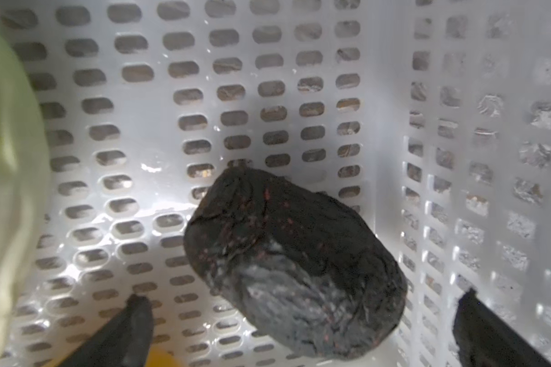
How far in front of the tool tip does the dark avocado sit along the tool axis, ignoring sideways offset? 0.01 metres
